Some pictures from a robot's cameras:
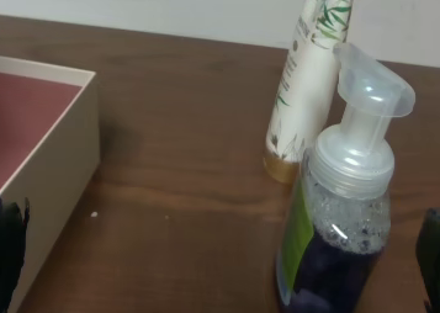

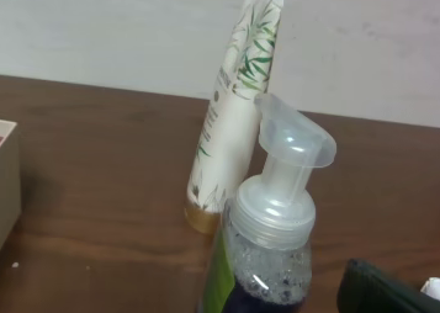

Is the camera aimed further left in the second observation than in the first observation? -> No
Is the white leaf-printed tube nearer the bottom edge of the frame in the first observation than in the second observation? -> No
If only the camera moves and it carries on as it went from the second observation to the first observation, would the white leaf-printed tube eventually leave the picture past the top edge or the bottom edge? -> The top edge
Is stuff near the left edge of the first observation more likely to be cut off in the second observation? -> Yes
